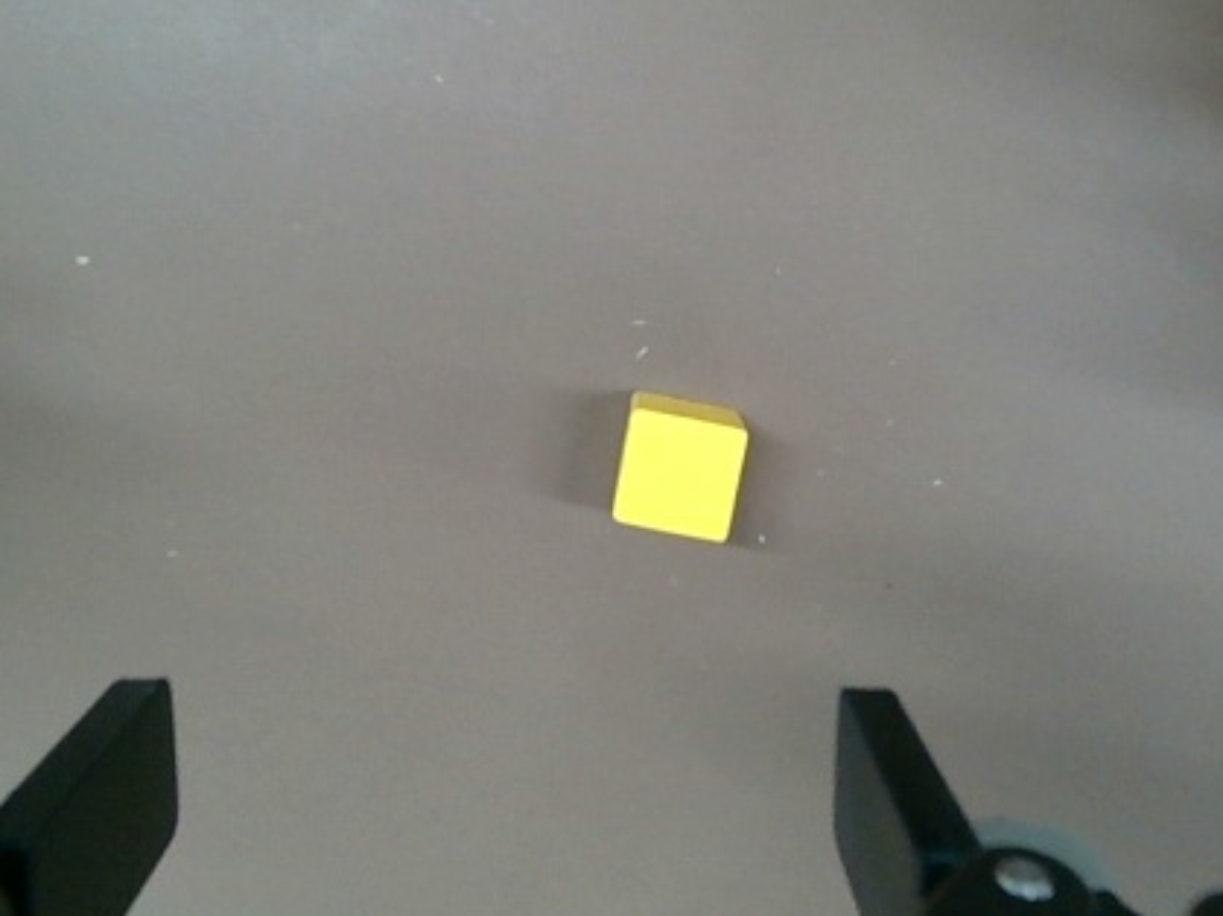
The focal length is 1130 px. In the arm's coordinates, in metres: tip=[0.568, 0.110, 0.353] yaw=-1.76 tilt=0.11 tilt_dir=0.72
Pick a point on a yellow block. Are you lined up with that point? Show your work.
Yellow block: at (684, 447)
Where the gripper would land: (625, 393)
Gap right in the picture: about 0.026 m
Gap up in the picture: about -0.018 m
Picture right, in the arm's axes = (cos(yaw), sin(yaw)) = (cos(-1.76), sin(-1.76)) = (-0.188, -0.982)
Picture up, in the arm's axes = (-sin(yaw), cos(yaw)) = (0.982, -0.188)
Move = gap right * picture right + gap up * picture up = 0.026 * (-0.188, -0.982) + (-0.018) * (0.982, -0.188) = (-0.023, -0.022) m
Goal = tip + move = (0.568, 0.110) + (-0.023, -0.022) = (0.545, 0.088) m
Distance to move = sqrt((-0.023)^2 + (-0.022)^2) = 0.032 m
Lined up (within 0.02 m)? 0.032 >= 0.02, so no
